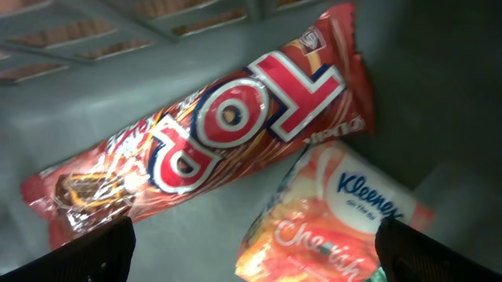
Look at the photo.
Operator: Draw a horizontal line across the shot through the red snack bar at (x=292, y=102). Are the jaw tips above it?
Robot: No.
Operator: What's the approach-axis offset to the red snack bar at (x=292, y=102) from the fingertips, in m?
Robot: Close to 0.024 m.
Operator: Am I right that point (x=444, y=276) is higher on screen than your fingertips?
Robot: No.
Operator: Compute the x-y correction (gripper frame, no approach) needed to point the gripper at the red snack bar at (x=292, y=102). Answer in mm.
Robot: Go 16 mm right and 42 mm up.
